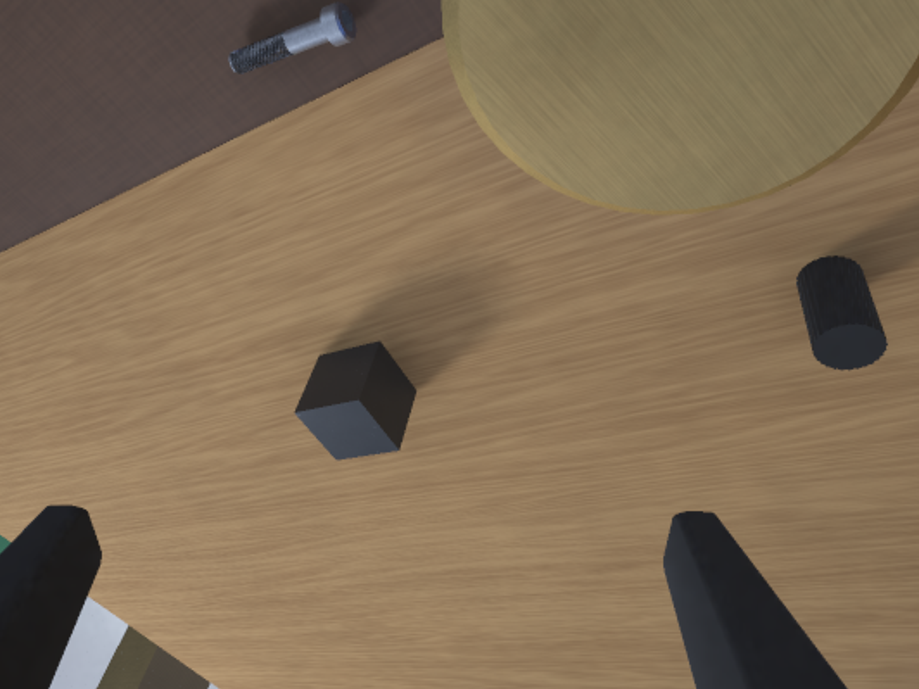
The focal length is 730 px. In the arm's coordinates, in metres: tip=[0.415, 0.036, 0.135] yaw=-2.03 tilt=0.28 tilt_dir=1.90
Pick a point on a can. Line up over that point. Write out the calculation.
Can: pixel (695, 19)
Spot straight below the gripper: (481, 174)
Error right in the picture: about 0.040 m
Error up in the picture: about 0.059 m
Picture right, in the arm's axes = (cos(yaw), sin(yaw)) = (cos(-2.03), sin(-2.03)) = (-0.443, -0.896)
Picture up, in the arm's axes = (-sin(yaw), cos(yaw)) = (0.896, -0.443)
Move = error right * picture right + error up * picture up = 0.040 * (-0.443, -0.896) + 0.059 * (0.896, -0.443) = (0.035, -0.062) m
Goal = tip + move = (0.415, 0.036) + (0.035, -0.062) = (0.450, -0.026) m
Distance to move = sqrt(0.035^2 + (-0.062)^2) = 0.071 m
Already lined up (within 0.02 m)? 0.071 >= 0.02, so no
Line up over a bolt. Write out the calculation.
Bolt: pixel (297, 38)
Spot straight below the gripper: (481, 174)
Error right in the picture: about -0.044 m
Error up in the picture: about 0.037 m
Picture right, in the arm's axes = (cos(yaw), sin(yaw)) = (cos(-2.03), sin(-2.03)) = (-0.443, -0.896)
Picture up, in the arm's axes = (-sin(yaw), cos(yaw)) = (0.896, -0.443)
Move = error right * picture right + error up * picture up = -0.044 * (-0.443, -0.896) + 0.037 * (0.896, -0.443) = (0.053, 0.023) m
Goal = tip + move = (0.415, 0.036) + (0.053, 0.023) = (0.468, 0.059) m
Distance to move = sqrt(0.053^2 + 0.023^2) = 0.058 m
Already lined up (within 0.02 m)? 0.058 >= 0.02, so no
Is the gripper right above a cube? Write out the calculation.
Cube: pixel (356, 401)
Spot straight below the gripper: (481, 174)
Error right in the picture: about -0.033 m
Error up in the picture: about -0.071 m
Picture right, in the arm's axes = (cos(yaw), sin(yaw)) = (cos(-2.03), sin(-2.03)) = (-0.443, -0.896)
Picture up, in the arm's axes = (-sin(yaw), cos(yaw)) = (0.896, -0.443)
Move = error right * picture right + error up * picture up = -0.033 * (-0.443, -0.896) + (-0.071) * (0.896, -0.443) = (-0.049, 0.061) m
Goal = tip + move = (0.415, 0.036) + (-0.049, 0.061) = (0.366, 0.097) m
Distance to move = sqrt((-0.049)^2 + 0.061^2) = 0.078 m
Lined up (within 0.02 m)? 0.078 >= 0.02, so no
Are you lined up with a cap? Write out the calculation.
Cap: pixel (840, 313)
Spot straight below the gripper: (481, 174)
Error right in the picture: about 0.090 m
Error up in the picture: about -0.013 m
Picture right, in the arm's axes = (cos(yaw), sin(yaw)) = (cos(-2.03), sin(-2.03)) = (-0.443, -0.896)
Picture up, in the arm's axes = (-sin(yaw), cos(yaw)) = (0.896, -0.443)
Move = error right * picture right + error up * picture up = 0.090 * (-0.443, -0.896) + (-0.013) * (0.896, -0.443) = (-0.052, -0.075) m
Goal = tip + move = (0.415, 0.036) + (-0.052, -0.075) = (0.363, -0.039) m
Distance to move = sqrt((-0.052)^2 + (-0.075)^2) = 0.091 m
Lined up (within 0.02 m)? 0.091 >= 0.02, so no
